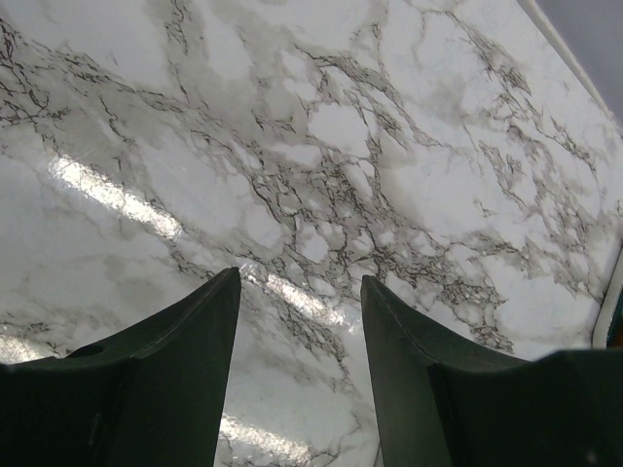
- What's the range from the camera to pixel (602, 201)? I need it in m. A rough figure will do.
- 0.47 metres
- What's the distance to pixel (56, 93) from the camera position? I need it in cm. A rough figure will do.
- 22 centimetres
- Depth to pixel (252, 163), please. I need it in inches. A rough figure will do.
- 11 inches
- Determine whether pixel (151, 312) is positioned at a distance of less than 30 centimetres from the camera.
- Yes
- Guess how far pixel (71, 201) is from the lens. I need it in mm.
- 227 millimetres
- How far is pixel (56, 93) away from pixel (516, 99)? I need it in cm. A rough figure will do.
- 41 centimetres
